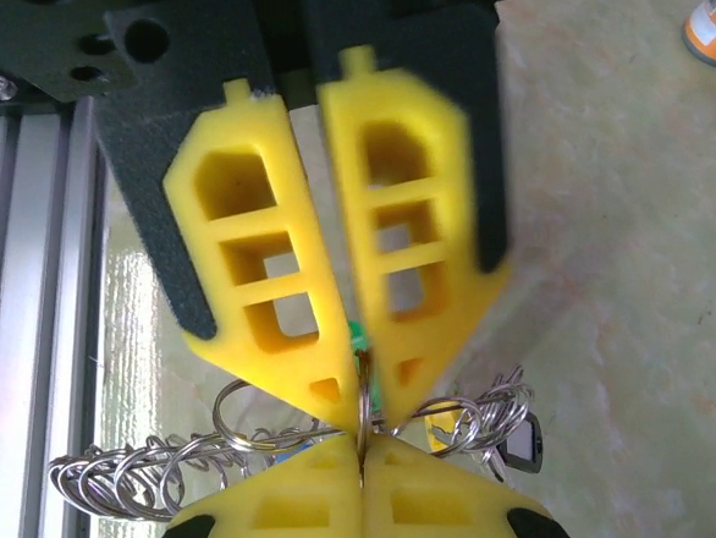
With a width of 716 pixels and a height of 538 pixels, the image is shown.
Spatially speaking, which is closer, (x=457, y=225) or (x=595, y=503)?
(x=457, y=225)

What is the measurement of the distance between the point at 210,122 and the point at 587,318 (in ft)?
0.842

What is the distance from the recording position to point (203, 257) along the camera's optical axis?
0.237 ft

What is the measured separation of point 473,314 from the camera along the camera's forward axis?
0.267 ft

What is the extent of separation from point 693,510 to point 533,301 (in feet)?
0.420

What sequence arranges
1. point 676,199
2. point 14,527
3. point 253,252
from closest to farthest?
1. point 253,252
2. point 14,527
3. point 676,199

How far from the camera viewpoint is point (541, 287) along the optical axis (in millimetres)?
273

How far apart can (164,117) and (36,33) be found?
0.079 ft

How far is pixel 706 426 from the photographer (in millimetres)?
253

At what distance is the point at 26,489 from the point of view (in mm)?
216

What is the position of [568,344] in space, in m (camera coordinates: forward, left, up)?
(0.263, -0.116, -0.042)

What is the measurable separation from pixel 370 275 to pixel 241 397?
18.3cm

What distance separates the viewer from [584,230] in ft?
0.948

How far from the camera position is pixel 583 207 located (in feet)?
0.966

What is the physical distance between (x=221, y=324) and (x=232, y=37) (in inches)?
1.67

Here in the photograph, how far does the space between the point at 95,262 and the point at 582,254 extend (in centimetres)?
27.7

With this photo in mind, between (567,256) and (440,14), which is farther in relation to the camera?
(567,256)

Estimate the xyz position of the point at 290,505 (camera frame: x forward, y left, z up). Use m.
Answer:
(0.071, 0.010, -0.036)

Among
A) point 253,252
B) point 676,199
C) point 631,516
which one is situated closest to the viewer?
point 253,252

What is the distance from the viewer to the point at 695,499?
23.9cm

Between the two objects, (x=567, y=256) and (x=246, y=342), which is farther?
(x=567, y=256)

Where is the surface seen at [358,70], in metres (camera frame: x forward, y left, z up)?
(0.066, 0.000, 0.028)

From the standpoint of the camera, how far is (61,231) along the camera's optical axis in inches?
10.34
